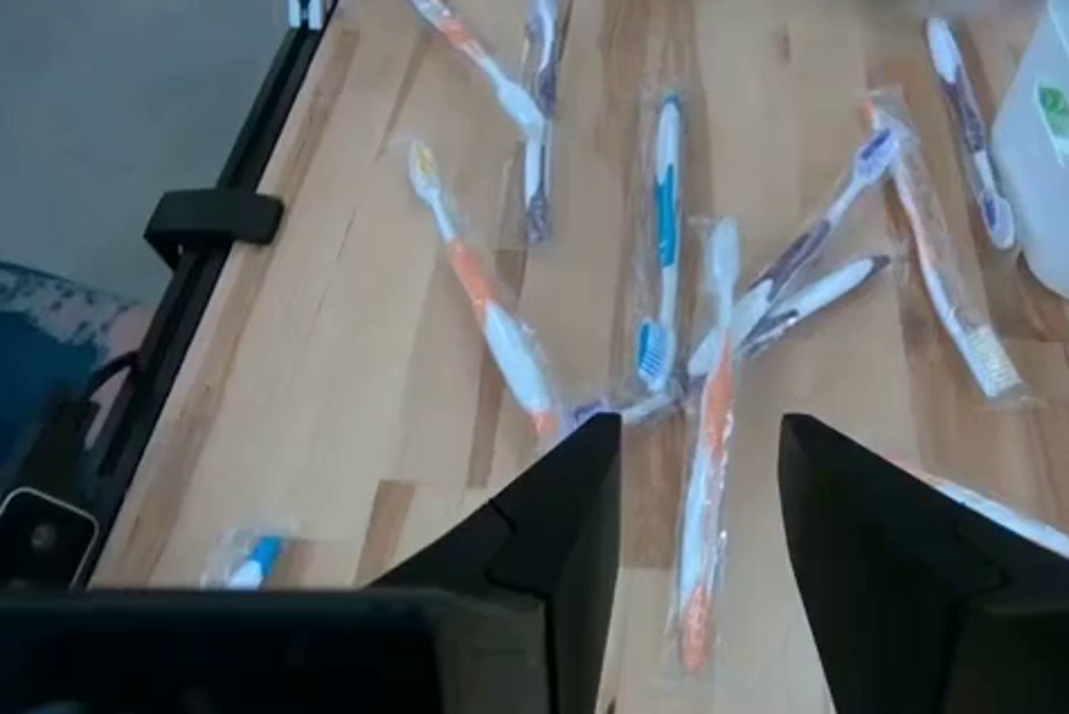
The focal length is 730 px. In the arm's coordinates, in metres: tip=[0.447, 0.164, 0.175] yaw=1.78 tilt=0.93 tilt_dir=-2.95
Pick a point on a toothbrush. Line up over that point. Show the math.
Toothbrush: at (995, 210)
Going straight down, the gripper lands at: (649, 645)
Error right in the image ≈ 0.174 m
Error up in the image ≈ 0.200 m
Image right, in the arm's axes = (cos(yaw), sin(yaw)) = (cos(1.78), sin(1.78)) = (-0.208, 0.978)
Image up, in the arm's axes = (-sin(yaw), cos(yaw)) = (-0.978, -0.208)
Move = error right × image right + error up × image up = 0.174 × (-0.208, 0.978) + 0.200 × (-0.978, -0.208) = (-0.232, 0.129) m
Target = tip + move = (0.447, 0.164) + (-0.232, 0.129) = (0.215, 0.293) m
Distance to move = √((-0.232)² + 0.129²) = 0.265 m
Already lined up (within 0.02 m)? 0.265 ≥ 0.02, so no
